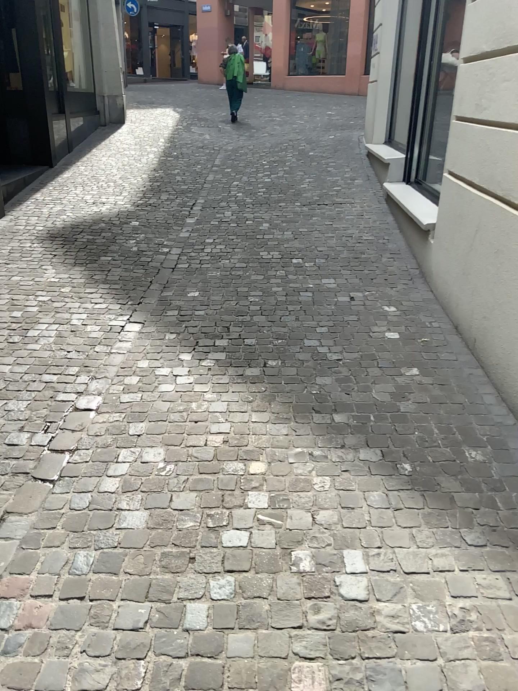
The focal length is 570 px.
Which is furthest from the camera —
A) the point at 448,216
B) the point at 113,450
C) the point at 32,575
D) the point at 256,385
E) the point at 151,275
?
the point at 151,275

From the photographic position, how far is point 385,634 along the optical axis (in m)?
1.70

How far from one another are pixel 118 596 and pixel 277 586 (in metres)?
0.51

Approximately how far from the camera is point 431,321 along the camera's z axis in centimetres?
393

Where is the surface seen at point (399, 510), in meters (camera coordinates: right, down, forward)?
(0.54, 0.66, 2.20)

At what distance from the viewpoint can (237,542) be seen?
2.04 metres

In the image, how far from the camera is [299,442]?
2619 millimetres

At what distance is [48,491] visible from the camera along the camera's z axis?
230cm

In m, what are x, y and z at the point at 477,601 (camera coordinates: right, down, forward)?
(0.69, 0.83, 1.80)

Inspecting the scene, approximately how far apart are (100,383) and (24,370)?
0.47 meters

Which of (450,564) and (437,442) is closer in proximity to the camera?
(450,564)

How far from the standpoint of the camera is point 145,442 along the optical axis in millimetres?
2621

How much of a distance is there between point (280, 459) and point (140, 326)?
1723mm

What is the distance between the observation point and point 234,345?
11.8ft

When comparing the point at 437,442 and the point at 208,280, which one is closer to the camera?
the point at 437,442

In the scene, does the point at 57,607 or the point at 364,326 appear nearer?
the point at 57,607

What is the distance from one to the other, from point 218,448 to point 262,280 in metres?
2.29

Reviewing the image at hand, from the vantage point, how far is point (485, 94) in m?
3.29

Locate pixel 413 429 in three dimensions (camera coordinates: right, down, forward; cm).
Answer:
(73, 43, 272)

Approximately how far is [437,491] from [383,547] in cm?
42

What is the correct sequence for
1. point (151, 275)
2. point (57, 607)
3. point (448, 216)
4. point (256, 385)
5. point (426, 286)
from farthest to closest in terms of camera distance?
1. point (151, 275)
2. point (426, 286)
3. point (448, 216)
4. point (256, 385)
5. point (57, 607)

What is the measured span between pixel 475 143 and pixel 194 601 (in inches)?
117

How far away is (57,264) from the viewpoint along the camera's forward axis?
16.3 feet
